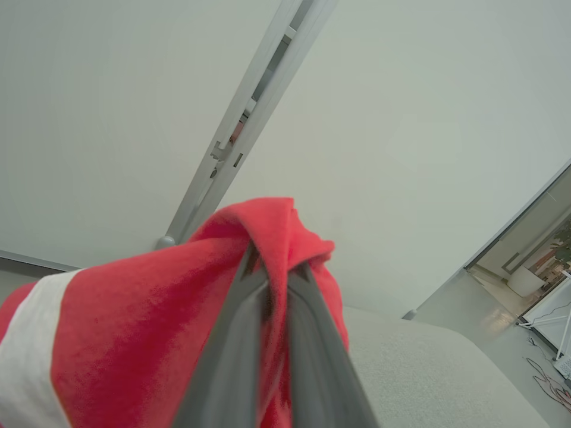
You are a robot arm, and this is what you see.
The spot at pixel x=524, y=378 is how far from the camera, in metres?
2.223
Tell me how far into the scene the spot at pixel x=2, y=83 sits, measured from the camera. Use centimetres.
43.2
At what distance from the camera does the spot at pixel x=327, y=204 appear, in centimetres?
78.3
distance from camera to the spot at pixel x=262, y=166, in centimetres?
66.8
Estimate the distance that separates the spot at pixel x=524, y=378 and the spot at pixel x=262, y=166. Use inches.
108.5
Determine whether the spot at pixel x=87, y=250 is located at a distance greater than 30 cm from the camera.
Yes
